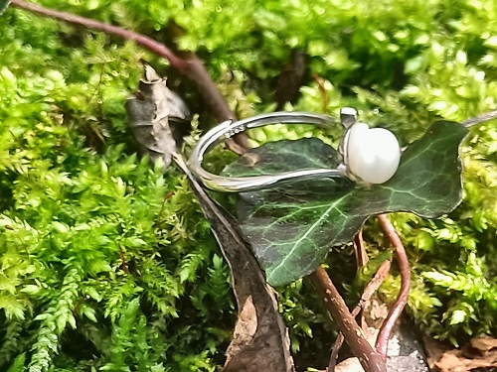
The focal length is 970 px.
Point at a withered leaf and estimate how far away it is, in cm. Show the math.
Position in the image: (157, 116)
Edge pixels: (147, 64), (166, 167)
Apparent size = sqrt((166 - 147)^2 + (167 - 64)^2) = 105 px
Actual size: about 1.4 cm
Depth = focal length * actual size / apparent size = 970 * 1.4 / 105 = 12.9 cm
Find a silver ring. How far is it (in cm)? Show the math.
Position in the image: (257, 123)
Edge pixels: (190, 169), (355, 121)
Apparent size = sqrt((355 - 190)^2 + (169 - 121)^2) = 172 px
Actual size: about 2.2 cm
Depth = focal length * actual size / apparent size = 970 * 2.2 / 172 = 12.4 cm
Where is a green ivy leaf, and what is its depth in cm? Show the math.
Position in the image: (339, 202)
Edge pixels: (242, 226), (460, 163)
Apparent size = sqrt((460 - 242)^2 + (226 - 163)^2) = 227 px
Actual size: about 2.7 cm
Depth = focal length * actual size / apparent size = 970 * 2.7 / 227 = 11.5 cm
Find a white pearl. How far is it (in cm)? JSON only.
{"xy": [372, 153], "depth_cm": 11.9}
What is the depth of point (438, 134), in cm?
11.7
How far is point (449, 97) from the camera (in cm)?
13.5
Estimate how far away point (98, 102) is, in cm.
13.7
